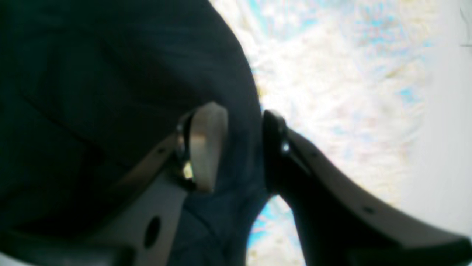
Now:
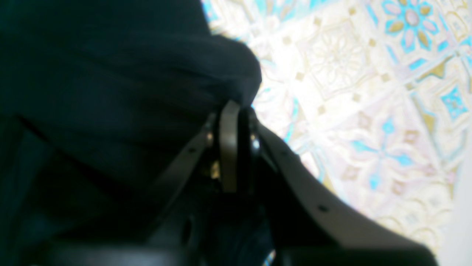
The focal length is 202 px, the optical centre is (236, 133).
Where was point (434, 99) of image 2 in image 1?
[392, 82]
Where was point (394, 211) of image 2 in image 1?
[358, 163]
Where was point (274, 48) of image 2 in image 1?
[276, 51]
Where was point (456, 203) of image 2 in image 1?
[401, 155]
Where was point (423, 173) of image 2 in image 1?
[380, 136]
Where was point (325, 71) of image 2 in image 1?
[313, 66]
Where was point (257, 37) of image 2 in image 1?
[263, 43]
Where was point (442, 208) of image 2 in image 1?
[391, 159]
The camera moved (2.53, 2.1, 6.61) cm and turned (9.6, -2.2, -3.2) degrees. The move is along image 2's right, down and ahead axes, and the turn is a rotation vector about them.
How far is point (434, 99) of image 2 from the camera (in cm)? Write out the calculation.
In image 1: (392, 82)
Lens distortion: small
Corrected for the turn = (392, 82) rotated by (-9.6, 2.2, 3.2) degrees = (402, 125)
Shift in x = 402 - 434 = -32 px
Pixels from centre = 402 - 236 = 166 px
Depth = (focal length * move right - pixels from centre * move ahead) / shift = (202 * 2.53 - 166 * 6.61) / (-32) = (511.06 - 1097.26) / (-32) = -586.2 / (-32) = 18.3 cm
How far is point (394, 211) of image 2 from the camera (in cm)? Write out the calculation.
In image 1: (358, 163)
Lens distortion: small
Corrected for the turn = (358, 163) rotated by (-9.6, 2.2, 3.2) degrees = (372, 208)
Shift in x = 372 - 394 = -22 px
Pixels from centre = 372 - 236 = 136 px
Depth = (focal length * move right - pixels from centre * move ahead) / shift = (202 * 2.53 - 136 * 6.61) / (-22) = (511.06 - 898.96) / (-22) = -387.9 / (-22) = 17.6 cm
